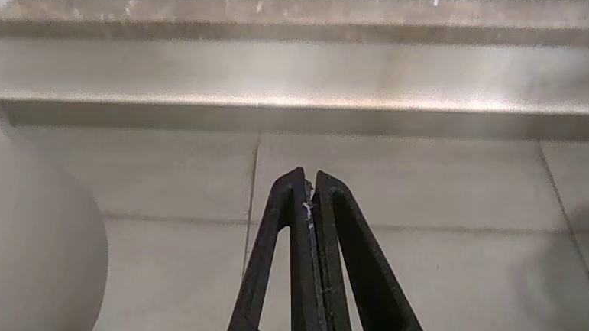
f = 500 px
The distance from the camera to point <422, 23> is 883mm.
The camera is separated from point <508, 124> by 1052mm.
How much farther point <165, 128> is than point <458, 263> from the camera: 208mm.
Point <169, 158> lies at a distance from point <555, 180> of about 775mm.
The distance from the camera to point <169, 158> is 1033mm.
